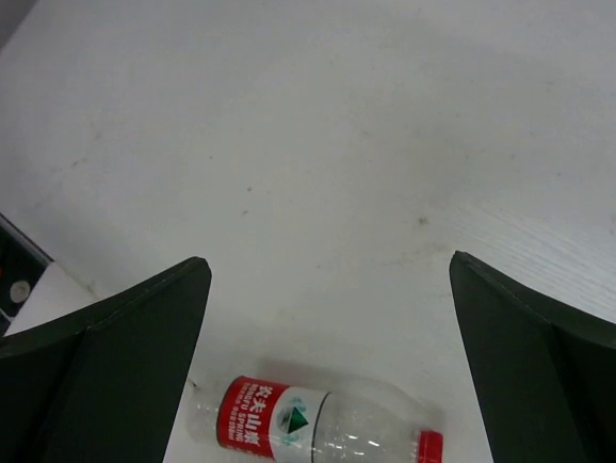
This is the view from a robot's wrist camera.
- Q: lateral offset of the red-label bottle located at <310, 420> from the end effector's fingertips.
- 0.9 inches to the left.
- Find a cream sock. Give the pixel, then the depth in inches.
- I don't see any cream sock in this image.
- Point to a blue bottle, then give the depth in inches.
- This image doesn't seem to have a blue bottle in it.
